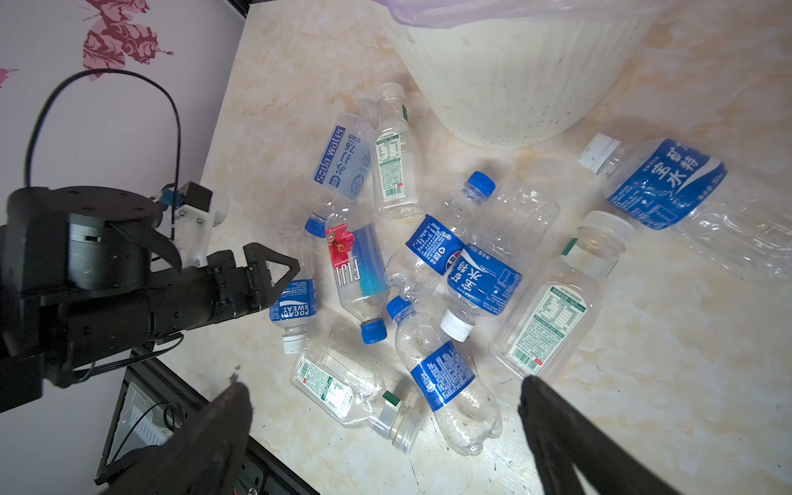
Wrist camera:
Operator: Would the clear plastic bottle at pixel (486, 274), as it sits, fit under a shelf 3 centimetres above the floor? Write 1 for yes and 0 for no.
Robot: 0
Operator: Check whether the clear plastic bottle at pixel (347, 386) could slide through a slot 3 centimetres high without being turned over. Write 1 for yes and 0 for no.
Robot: 0
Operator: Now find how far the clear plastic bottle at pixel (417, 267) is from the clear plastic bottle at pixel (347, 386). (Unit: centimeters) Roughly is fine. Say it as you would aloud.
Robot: Fifteen centimetres.
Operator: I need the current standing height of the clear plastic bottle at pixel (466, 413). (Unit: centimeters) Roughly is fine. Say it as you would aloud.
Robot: Six centimetres.
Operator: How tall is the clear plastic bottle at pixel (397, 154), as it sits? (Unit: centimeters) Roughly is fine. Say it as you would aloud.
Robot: Six centimetres.
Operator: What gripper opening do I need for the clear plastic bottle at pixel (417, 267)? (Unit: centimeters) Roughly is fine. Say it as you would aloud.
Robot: Five centimetres.
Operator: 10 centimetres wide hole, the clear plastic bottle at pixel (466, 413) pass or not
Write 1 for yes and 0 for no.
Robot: 1
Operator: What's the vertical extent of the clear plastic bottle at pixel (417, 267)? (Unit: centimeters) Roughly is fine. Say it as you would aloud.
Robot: Six centimetres.
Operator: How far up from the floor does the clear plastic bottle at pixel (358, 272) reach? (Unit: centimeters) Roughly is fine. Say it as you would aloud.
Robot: Five centimetres.
